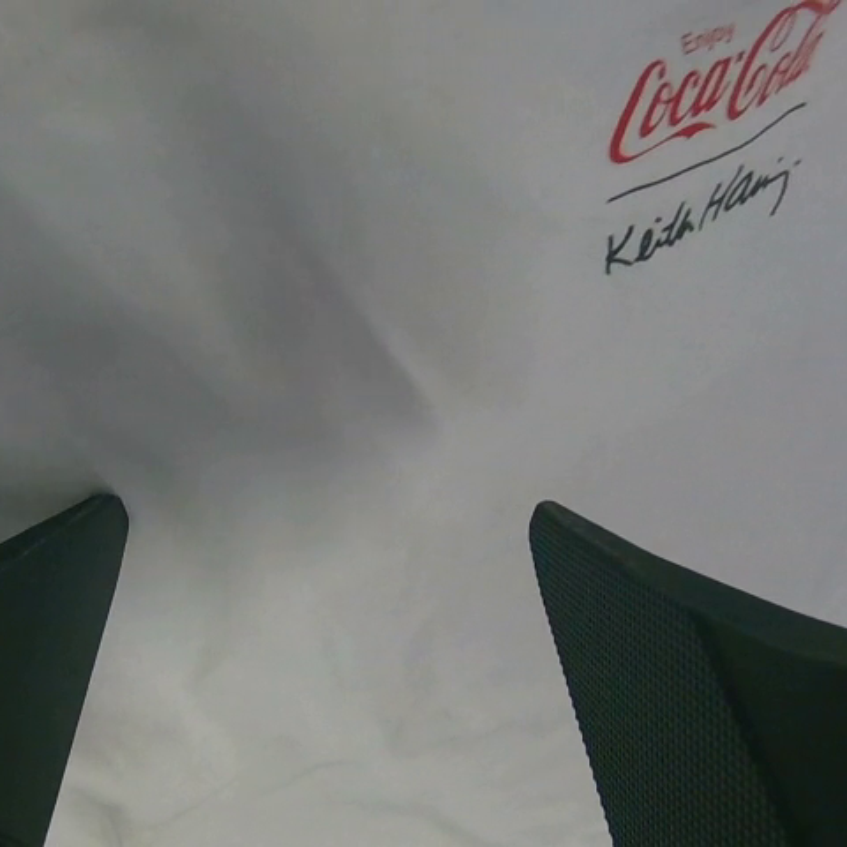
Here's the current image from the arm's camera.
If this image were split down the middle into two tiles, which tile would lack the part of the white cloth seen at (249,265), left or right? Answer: Right.
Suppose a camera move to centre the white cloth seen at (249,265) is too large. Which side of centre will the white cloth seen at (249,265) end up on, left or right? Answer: Right.
